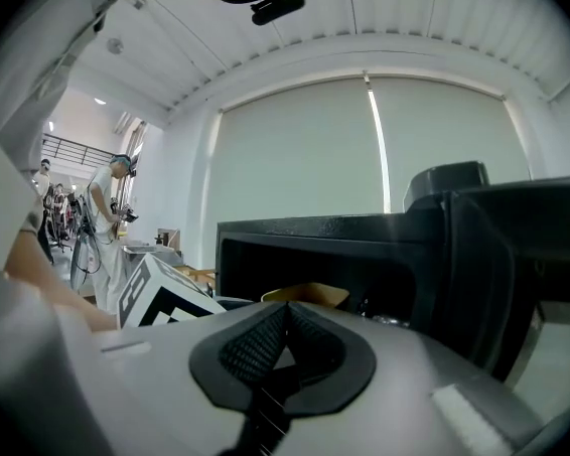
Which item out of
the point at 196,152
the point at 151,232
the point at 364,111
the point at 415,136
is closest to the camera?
the point at 415,136

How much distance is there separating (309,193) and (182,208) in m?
1.304

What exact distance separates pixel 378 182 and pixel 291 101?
1.140 meters

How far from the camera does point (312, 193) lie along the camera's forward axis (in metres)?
1.134

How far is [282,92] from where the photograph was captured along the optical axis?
1284mm

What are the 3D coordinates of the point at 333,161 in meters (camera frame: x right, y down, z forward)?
(0.373, -0.510, 1.081)

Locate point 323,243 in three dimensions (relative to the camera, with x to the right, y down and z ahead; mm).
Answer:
(34, 13, 130)

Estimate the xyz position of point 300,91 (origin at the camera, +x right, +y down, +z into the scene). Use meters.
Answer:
(0.151, -1.369, 1.211)

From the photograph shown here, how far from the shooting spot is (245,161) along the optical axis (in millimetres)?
1397

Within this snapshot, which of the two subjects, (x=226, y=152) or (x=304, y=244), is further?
(x=226, y=152)

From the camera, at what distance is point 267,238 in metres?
0.190

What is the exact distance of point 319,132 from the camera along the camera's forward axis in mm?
1128

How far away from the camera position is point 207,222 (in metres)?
1.546

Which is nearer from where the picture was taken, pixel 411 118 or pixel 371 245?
pixel 371 245

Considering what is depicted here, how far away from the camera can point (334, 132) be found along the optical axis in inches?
42.59

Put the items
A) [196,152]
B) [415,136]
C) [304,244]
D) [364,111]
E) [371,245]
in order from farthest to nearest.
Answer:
1. [196,152]
2. [364,111]
3. [415,136]
4. [304,244]
5. [371,245]

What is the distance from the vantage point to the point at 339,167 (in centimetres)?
106.2

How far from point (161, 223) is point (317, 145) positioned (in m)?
1.964

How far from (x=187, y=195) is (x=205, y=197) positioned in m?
0.207

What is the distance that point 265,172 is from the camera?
1300 mm

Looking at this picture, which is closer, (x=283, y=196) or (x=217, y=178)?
(x=283, y=196)

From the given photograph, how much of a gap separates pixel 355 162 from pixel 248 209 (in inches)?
38.39

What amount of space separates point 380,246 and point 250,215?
1.302 m
